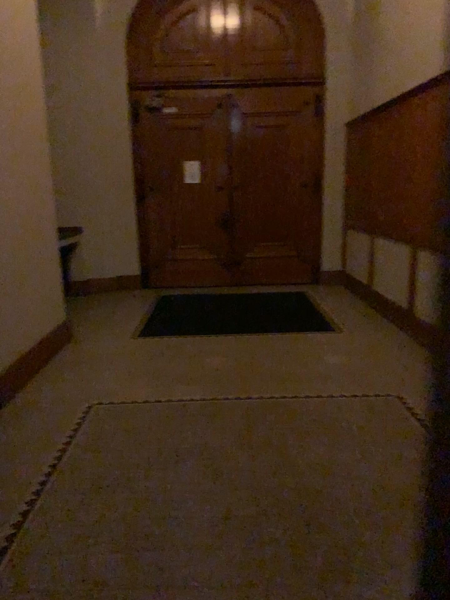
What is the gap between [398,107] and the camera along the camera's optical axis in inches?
180

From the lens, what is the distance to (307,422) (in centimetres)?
305

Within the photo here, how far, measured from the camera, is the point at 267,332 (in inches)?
194

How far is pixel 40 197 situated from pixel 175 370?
2071mm

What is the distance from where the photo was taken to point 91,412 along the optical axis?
128 inches

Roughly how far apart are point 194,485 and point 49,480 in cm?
74

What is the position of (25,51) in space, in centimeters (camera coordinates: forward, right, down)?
(420, -167, -204)

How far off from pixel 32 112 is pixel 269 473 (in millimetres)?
3740

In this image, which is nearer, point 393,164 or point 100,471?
point 100,471

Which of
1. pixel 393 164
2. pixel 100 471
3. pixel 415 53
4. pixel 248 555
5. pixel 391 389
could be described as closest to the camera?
pixel 248 555

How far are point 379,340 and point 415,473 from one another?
7.34 feet

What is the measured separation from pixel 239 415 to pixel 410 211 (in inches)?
99.7

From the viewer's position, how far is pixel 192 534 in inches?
82.1

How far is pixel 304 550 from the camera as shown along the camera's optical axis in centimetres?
198

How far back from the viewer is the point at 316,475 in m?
2.48

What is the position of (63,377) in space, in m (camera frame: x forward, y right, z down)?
(3.88, -1.25, 0.65)

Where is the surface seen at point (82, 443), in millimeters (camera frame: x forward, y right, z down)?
(2861, -816, 859)

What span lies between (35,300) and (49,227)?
0.87 metres

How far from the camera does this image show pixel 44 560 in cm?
196

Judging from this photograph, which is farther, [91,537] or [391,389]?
[391,389]

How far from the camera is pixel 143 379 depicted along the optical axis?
12.5 ft

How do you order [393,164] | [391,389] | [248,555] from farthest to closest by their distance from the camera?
[393,164] > [391,389] > [248,555]
